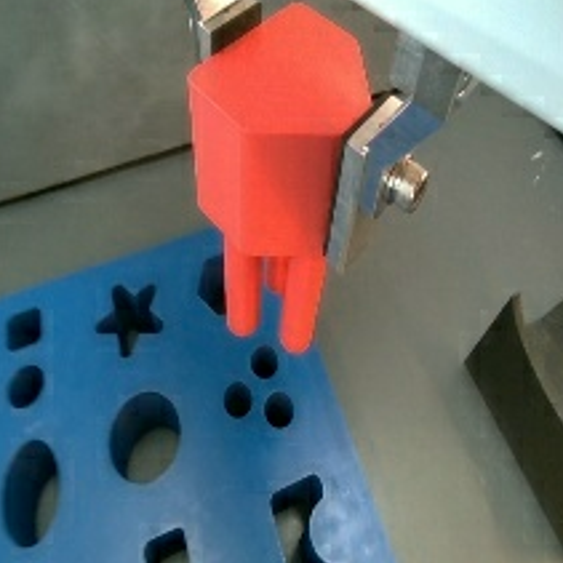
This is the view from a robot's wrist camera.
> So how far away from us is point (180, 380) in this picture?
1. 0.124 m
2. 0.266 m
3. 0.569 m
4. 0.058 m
2.
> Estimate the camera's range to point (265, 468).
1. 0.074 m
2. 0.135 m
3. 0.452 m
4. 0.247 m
4.
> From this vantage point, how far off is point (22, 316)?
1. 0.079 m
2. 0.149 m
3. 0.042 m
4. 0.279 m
4.
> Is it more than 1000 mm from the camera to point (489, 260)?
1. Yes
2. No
2.
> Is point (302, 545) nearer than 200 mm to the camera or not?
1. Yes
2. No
2.
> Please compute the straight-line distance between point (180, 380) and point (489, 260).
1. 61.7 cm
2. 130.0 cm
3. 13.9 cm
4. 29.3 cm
4.
